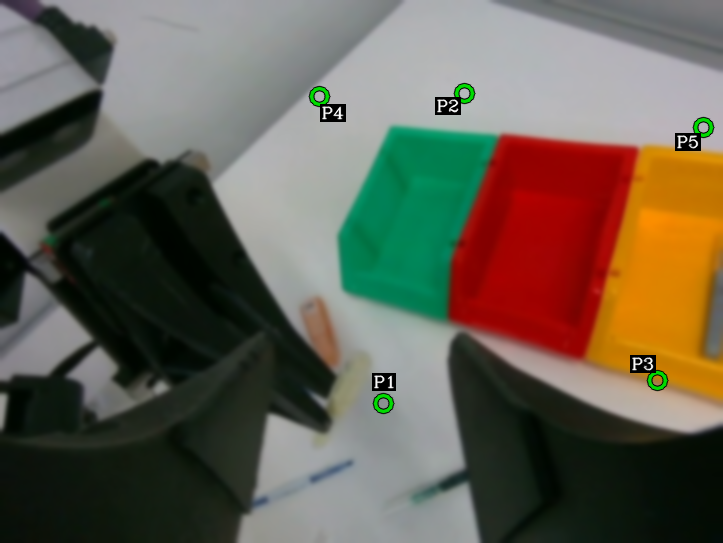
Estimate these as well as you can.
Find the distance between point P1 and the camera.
432 mm
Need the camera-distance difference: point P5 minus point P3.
103 mm
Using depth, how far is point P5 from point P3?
273 mm
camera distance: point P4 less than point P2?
No
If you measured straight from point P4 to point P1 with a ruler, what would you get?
476 mm
